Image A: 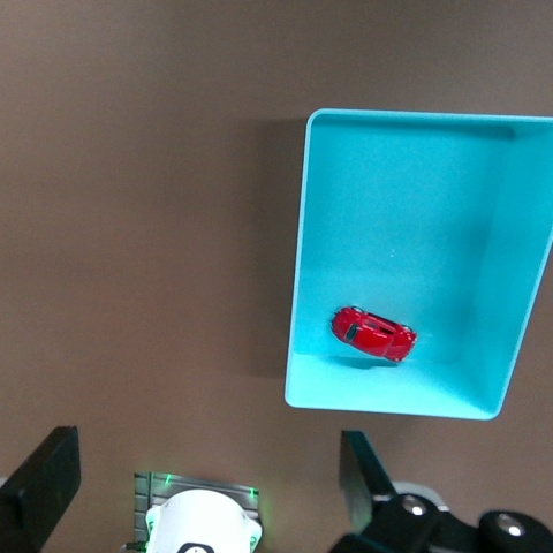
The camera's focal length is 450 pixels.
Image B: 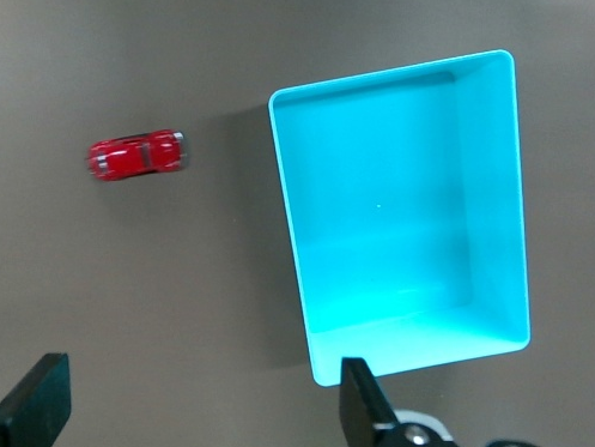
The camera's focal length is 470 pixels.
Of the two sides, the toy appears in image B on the left.
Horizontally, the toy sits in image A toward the right.
